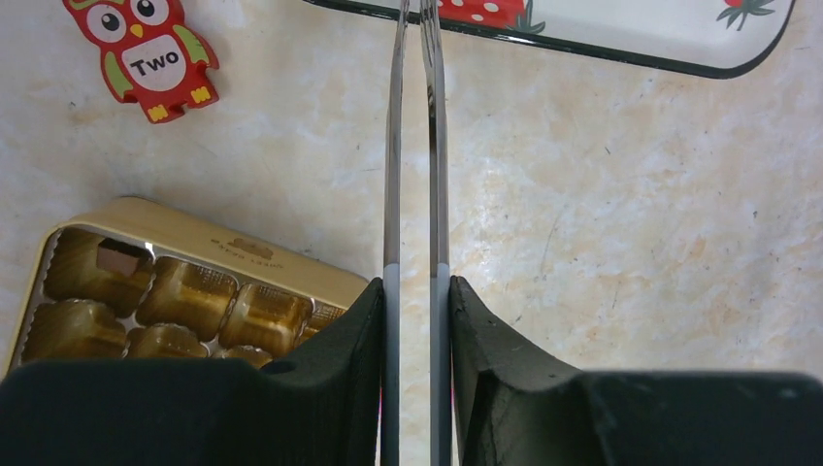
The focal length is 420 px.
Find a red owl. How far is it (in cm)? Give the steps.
Pixel: (158, 57)
Edges: (103, 70), (185, 26)
Apparent size = sqrt((185 - 103)^2 + (70 - 26)^2) = 93 px
Real size ≈ 4.8 cm
Distance = focal length * real size / apparent size = 420 * 4.8 / 93 = 21.7 cm
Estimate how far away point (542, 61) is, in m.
0.278
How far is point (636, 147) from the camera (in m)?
0.310
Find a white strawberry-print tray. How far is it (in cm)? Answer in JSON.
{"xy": [707, 38], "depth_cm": 29.2}
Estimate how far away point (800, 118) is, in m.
0.331
